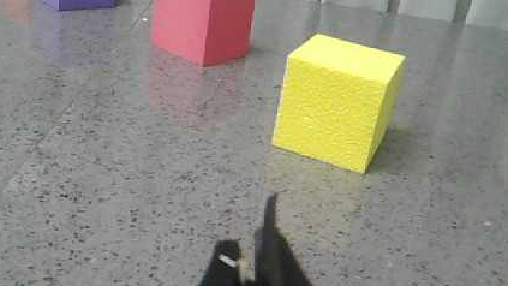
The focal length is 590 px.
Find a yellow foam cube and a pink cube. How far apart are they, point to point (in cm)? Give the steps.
Yellow foam cube: pixel (339, 85), depth: about 34.0 cm
Pink cube: pixel (203, 9), depth: about 46.5 cm
Gap across the image: about 11.0 cm
Depth gap = 46.5 - 34.0 = 12.5 cm
Straight-line distance = sqrt(gap across the image^2 + depth gap^2) = sqrt(11.0^2 + 12.5^2) = 16.7 cm
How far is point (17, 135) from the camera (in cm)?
33.6
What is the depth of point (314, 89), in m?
0.347
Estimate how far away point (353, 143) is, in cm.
34.7
